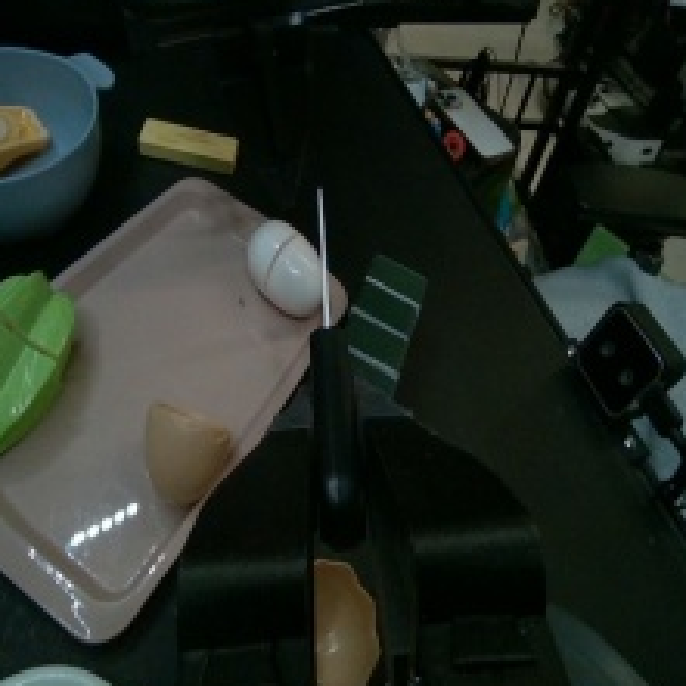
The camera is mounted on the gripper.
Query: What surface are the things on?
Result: A black tabletop
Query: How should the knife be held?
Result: Grip it firmly by the black handle and keep the blade away from people.
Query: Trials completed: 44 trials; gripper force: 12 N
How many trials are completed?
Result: 44 trials have been completed.
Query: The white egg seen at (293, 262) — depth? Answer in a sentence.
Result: It's 34.4 cm away.
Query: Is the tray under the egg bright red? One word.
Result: Pink
